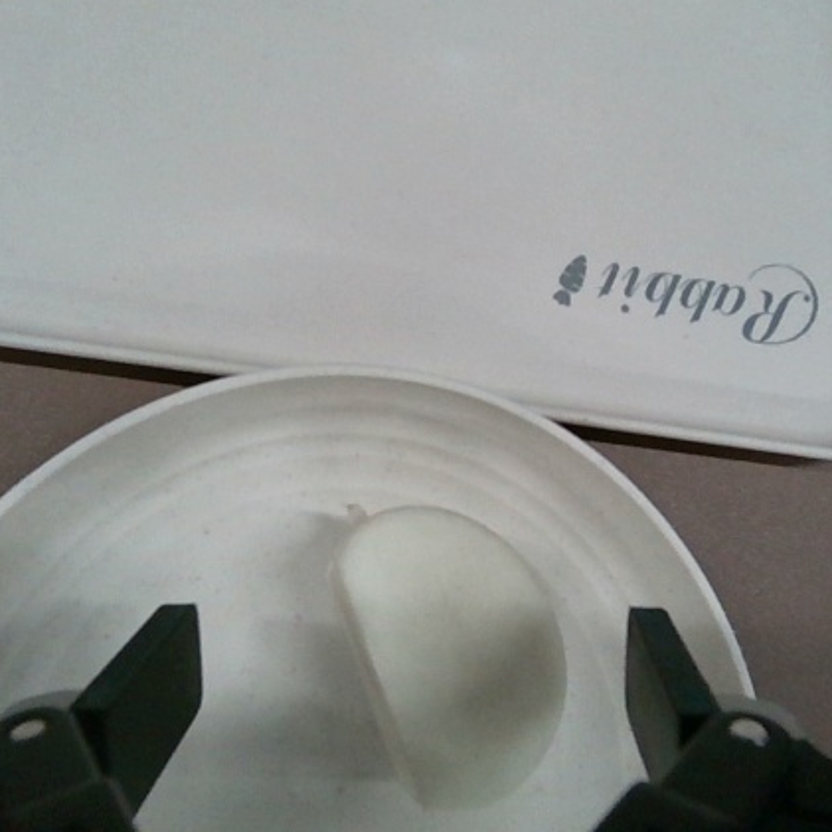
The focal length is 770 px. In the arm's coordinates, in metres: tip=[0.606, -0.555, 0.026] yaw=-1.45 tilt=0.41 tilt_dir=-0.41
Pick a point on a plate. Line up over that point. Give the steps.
Plate: pixel (210, 500)
Where the gripper would land: (412, 655)
Gap right in the image: about -0.046 m
Gap up in the image: about 0.035 m
Image right, in the arm's axes = (cos(yaw), sin(yaw)) = (cos(-1.45), sin(-1.45)) = (0.121, -0.993)
Image up, in the arm's axes = (-sin(yaw), cos(yaw)) = (0.993, 0.121)
Move = gap right * image right + gap up * image up = -0.046 * (0.121, -0.993) + 0.035 * (0.993, 0.121) = (0.029, 0.050) m
Goal = tip + move = (0.606, -0.555) + (0.029, 0.050) = (0.635, -0.505) m
Length of the move = sqrt(0.029^2 + 0.050^2) = 0.058 m
Already lined up (within 0.02 m)? 0.058 >= 0.02, so no
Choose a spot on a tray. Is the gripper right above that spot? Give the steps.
Tray: pixel (562, 149)
Where the gripper would land: (412, 655)
Gap right in the image: about 0.049 m
Gap up in the image: about 0.142 m
Image right, in the arm's axes = (cos(yaw), sin(yaw)) = (cos(-1.45), sin(-1.45)) = (0.121, -0.993)
Image up, in the arm's axes = (-sin(yaw), cos(yaw)) = (0.993, 0.121)
Move = gap right * image right + gap up * image up = 0.049 * (0.121, -0.993) + 0.142 * (0.993, 0.121) = (0.147, -0.031) m
Goal = tip + move = (0.606, -0.555) + (0.147, -0.031) = (0.753, -0.586) m
Length of the move = sqrt(0.147^2 + (-0.031)^2) = 0.150 m
Lined up (within 0.02 m)? 0.150 >= 0.02, so no
